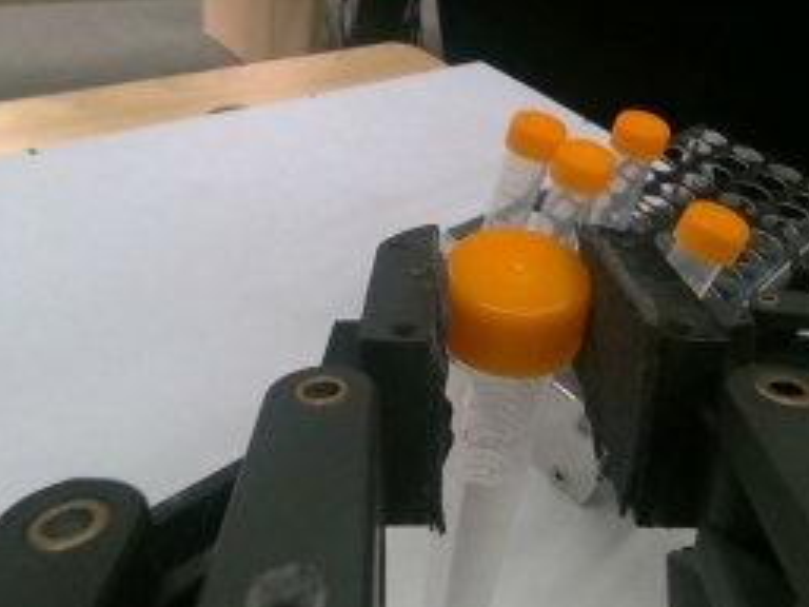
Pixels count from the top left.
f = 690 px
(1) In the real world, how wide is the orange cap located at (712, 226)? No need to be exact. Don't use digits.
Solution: two centimetres
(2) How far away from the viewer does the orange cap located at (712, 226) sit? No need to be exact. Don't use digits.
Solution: twenty-one centimetres
